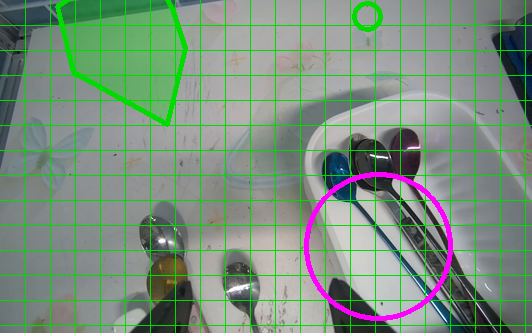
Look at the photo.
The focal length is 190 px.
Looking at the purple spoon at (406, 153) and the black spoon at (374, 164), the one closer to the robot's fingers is the black spoon.
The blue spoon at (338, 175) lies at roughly 19.9 cm from the camera.
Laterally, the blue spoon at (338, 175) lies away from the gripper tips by 8.2 cm right.
